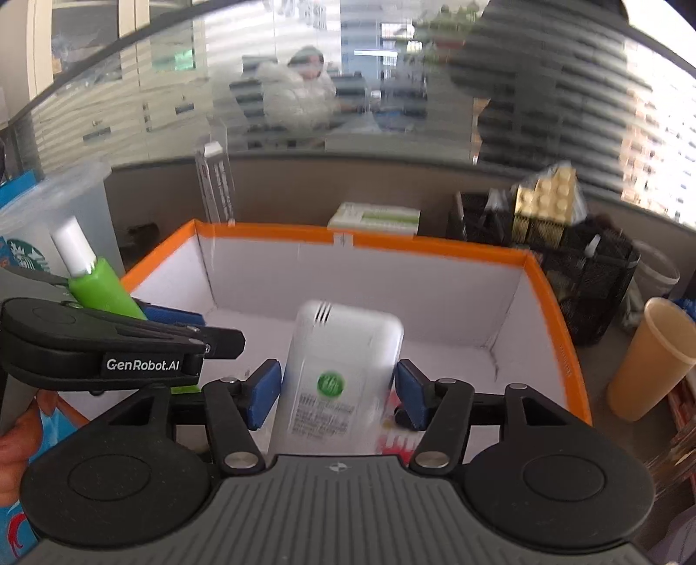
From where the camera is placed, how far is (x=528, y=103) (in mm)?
252

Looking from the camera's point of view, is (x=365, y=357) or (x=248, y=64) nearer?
(x=365, y=357)

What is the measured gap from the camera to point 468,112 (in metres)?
0.282

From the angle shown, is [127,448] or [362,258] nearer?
[127,448]

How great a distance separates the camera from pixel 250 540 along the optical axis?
34 mm

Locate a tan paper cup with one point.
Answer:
(648, 361)

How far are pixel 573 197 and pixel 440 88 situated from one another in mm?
185

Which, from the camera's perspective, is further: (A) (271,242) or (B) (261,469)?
(A) (271,242)

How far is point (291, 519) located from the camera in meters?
0.039

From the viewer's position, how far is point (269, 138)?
361mm

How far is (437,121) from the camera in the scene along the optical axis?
0.979ft

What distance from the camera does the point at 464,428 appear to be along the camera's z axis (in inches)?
2.65

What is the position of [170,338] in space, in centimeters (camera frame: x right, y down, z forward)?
(-6.2, 1.9, 11.1)

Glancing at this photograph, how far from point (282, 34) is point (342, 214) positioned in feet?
0.744

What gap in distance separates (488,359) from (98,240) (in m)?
0.403

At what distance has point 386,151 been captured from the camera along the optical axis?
13.15 inches

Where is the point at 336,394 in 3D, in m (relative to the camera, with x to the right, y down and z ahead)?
(0.000, 0.043, 0.127)

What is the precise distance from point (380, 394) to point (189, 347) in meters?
0.077
